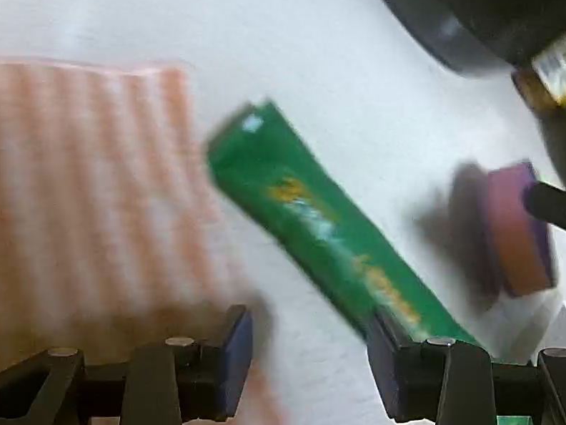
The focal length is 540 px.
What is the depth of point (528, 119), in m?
0.570
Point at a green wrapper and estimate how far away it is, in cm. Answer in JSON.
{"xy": [259, 160], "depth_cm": 21.9}
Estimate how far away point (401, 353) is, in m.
0.110
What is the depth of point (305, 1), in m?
0.351
